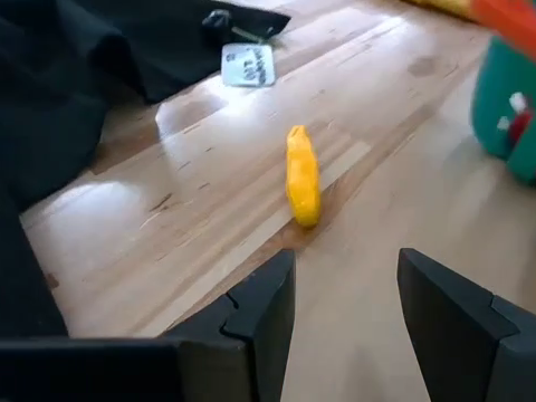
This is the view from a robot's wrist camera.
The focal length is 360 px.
The Euclidean distance from the gripper fingertips to the black cloth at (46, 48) is 23.0 cm.
